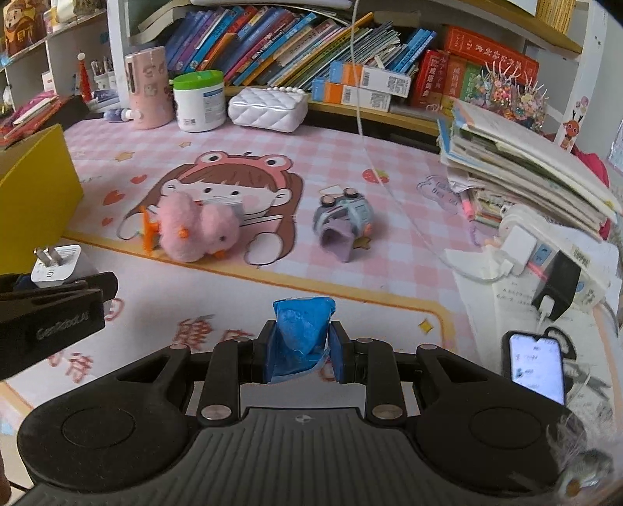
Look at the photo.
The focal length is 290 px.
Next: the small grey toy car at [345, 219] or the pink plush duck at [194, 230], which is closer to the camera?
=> The pink plush duck is closest.
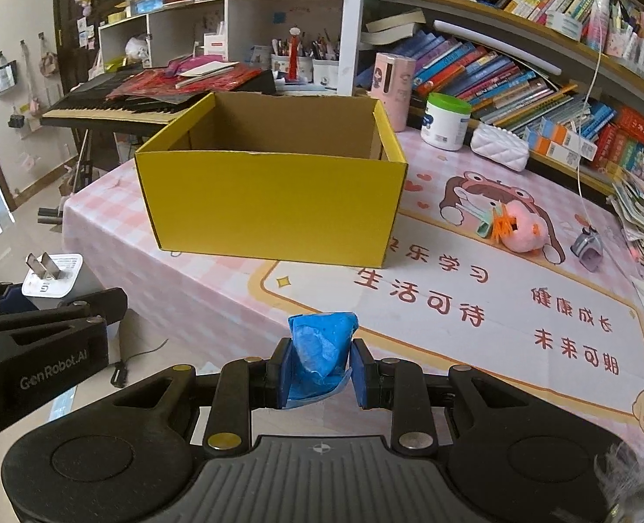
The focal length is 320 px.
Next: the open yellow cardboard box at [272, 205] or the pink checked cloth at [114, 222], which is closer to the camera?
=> The open yellow cardboard box is closest.
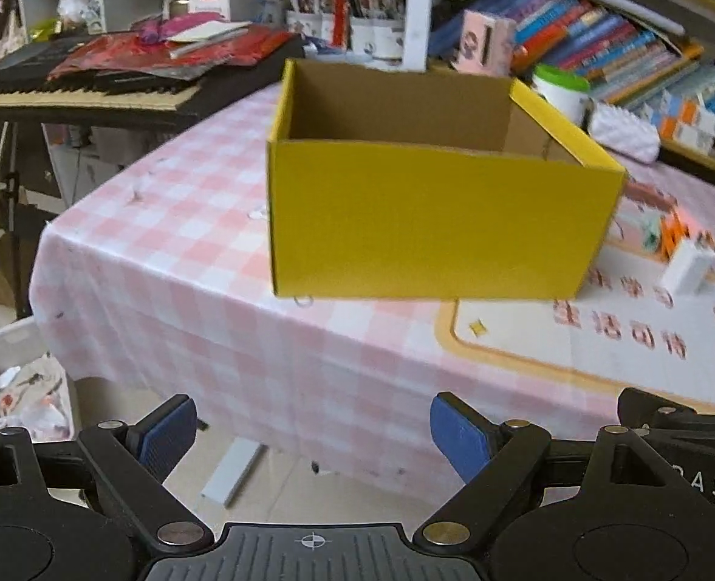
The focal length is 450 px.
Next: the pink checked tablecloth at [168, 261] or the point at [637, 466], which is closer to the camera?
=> The point at [637, 466] is closest.
